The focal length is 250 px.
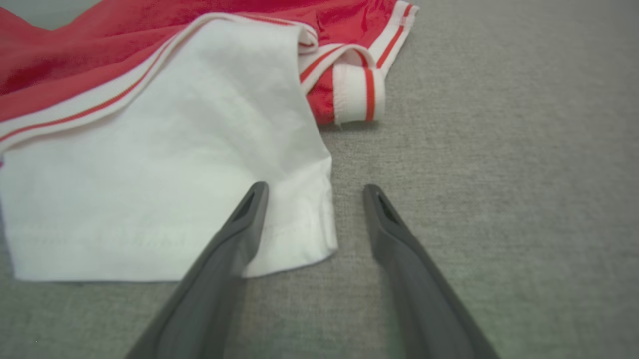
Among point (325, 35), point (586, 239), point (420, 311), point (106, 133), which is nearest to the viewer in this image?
point (420, 311)

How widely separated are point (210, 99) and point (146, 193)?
47 mm

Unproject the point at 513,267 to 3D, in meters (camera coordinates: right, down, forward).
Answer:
(0.065, 0.031, 0.080)

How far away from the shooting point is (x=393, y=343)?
0.071 meters

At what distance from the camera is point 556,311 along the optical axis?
0.073 metres

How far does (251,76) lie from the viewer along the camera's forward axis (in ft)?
0.318

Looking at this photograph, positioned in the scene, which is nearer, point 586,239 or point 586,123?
point 586,239

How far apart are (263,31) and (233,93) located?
0.027 metres

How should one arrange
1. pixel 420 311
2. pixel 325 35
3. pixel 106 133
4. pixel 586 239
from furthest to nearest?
pixel 325 35 > pixel 106 133 > pixel 586 239 > pixel 420 311

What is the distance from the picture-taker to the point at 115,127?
11.0cm

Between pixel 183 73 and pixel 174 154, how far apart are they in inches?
1.42

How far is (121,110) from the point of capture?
11.3 centimetres

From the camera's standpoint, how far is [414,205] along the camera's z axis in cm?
9.3

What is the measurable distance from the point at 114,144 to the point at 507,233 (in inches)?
6.51

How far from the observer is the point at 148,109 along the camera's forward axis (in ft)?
0.362

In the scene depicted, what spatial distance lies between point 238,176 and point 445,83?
120mm

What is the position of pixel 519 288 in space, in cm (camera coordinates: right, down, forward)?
(6.5, 3.7, 7.6)

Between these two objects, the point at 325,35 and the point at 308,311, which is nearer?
the point at 308,311

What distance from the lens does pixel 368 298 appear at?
7.7 centimetres

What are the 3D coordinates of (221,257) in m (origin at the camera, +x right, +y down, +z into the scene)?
(-0.028, 0.023, 0.070)

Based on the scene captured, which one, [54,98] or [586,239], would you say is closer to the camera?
[586,239]

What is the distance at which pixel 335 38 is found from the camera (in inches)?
5.99

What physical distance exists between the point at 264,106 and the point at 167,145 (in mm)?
48
